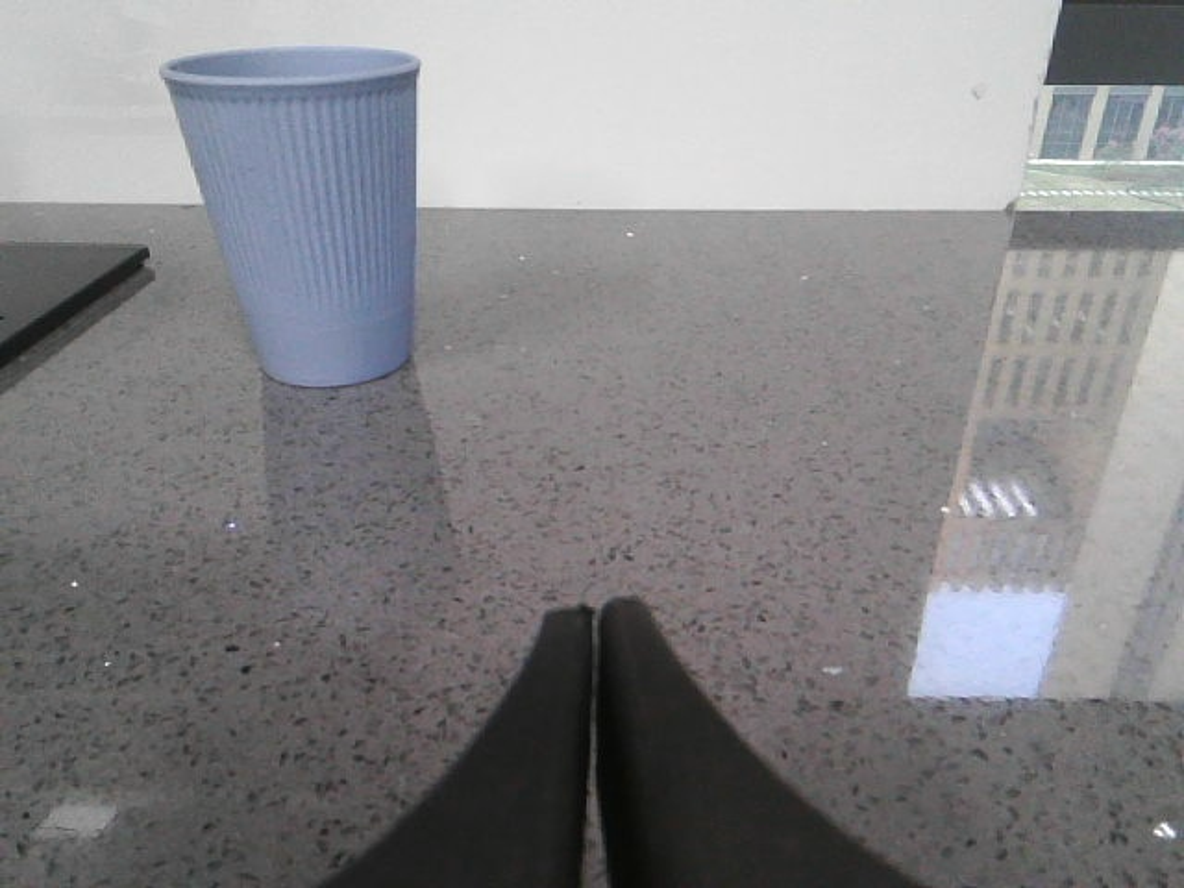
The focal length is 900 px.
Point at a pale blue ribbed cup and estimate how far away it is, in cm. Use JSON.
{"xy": [298, 134], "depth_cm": 27.8}
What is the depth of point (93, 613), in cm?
22.4
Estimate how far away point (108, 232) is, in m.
0.501
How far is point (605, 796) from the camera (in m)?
0.088
